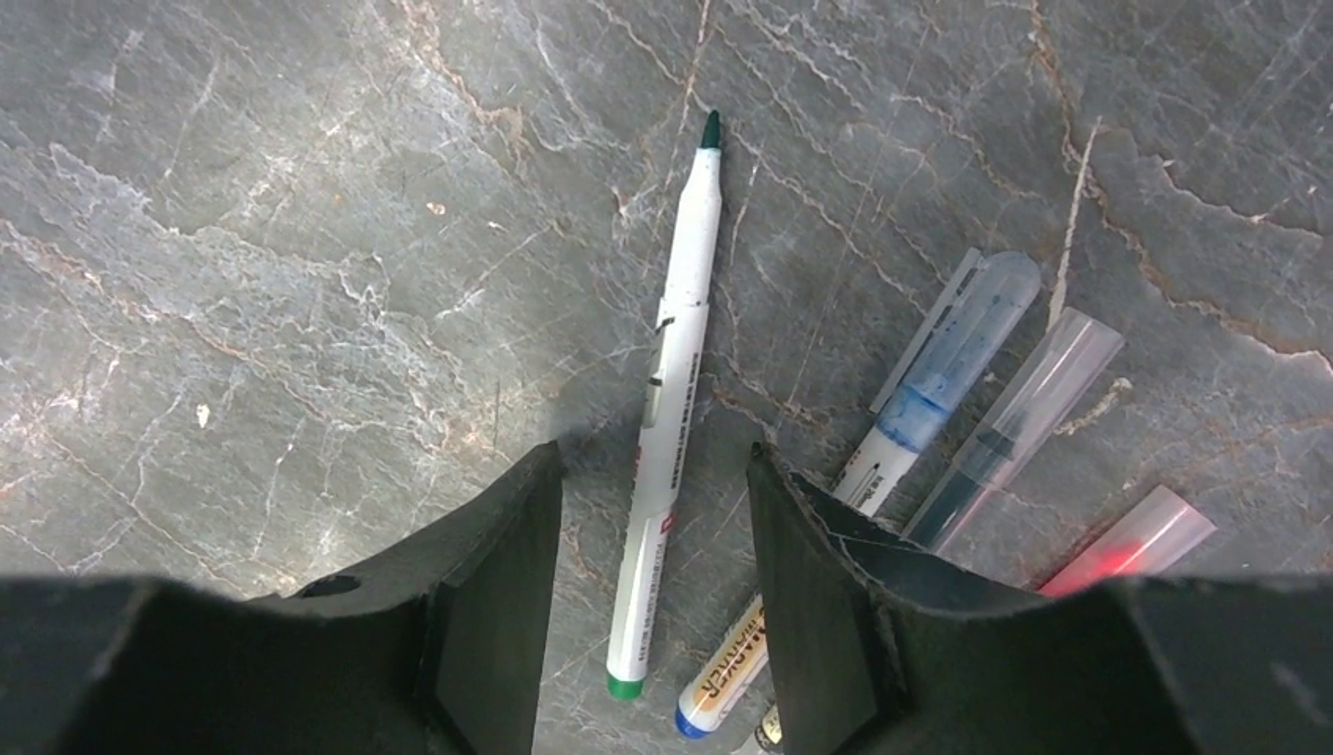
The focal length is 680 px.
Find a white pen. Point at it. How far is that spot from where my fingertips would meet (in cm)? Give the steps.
Where the fingertips would meet: at (655, 456), depth: about 15.0 cm
White pen: at (683, 310), depth: about 13.4 cm
Forward = object depth - fingertip depth = 13.4 - 15.0 = -1.6 cm
Right of the fingertips: about 0.6 cm
Down from the fingertips: about -3.0 cm
Straight-line distance = sqrt(forward^2 + right^2 + down^2) = sqrt((-1.6)^2 + 0.6^2 + (-3.0)^2) = 3.5 cm
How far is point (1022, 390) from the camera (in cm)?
13.9
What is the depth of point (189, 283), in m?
0.143
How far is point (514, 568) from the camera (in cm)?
9.8
